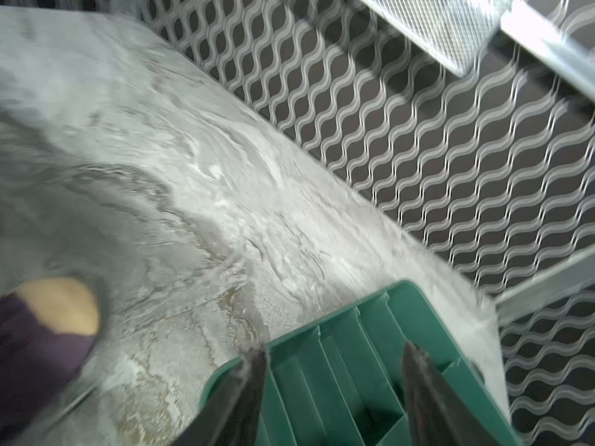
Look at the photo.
Which sideways direction is away from the sock at (44, 332) for the gripper, left or right?
right

Measured against the green divided tray at (359, 339), does the sock at (44, 332) sit left or right in the frame?
left

